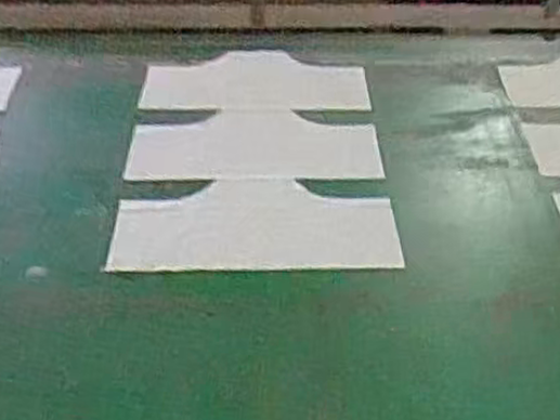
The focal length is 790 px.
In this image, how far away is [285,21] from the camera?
144.3cm

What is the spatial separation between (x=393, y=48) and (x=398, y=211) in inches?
19.68

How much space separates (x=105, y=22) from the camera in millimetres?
1489

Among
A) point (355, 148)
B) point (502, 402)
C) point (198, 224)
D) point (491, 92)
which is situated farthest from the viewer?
point (491, 92)

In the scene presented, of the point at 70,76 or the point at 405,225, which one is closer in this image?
the point at 405,225

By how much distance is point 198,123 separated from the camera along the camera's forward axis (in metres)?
1.124

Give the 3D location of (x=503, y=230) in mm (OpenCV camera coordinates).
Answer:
(269, 24, 953)

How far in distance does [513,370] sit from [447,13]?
85.6 cm

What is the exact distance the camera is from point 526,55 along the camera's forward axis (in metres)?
1.306

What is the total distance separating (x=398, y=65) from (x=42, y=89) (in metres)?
0.562

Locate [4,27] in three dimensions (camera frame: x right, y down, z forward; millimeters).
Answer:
(-500, -332, 1452)

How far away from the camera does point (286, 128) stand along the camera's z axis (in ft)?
3.709

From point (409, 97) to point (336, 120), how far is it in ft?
0.412

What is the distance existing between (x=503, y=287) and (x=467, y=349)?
108mm

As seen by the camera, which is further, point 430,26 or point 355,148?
point 430,26

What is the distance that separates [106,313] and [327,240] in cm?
26.4

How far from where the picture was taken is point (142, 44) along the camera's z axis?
1.442 metres

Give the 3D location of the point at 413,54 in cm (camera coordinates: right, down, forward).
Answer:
(22.5, -26.2, 133.3)

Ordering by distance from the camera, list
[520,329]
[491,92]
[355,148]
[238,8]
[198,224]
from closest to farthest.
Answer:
[520,329] < [198,224] < [355,148] < [491,92] < [238,8]

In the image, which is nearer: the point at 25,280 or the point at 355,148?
the point at 25,280

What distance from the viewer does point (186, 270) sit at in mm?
883

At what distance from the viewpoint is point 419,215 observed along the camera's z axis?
96.3 cm

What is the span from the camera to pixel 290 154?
3.516 ft
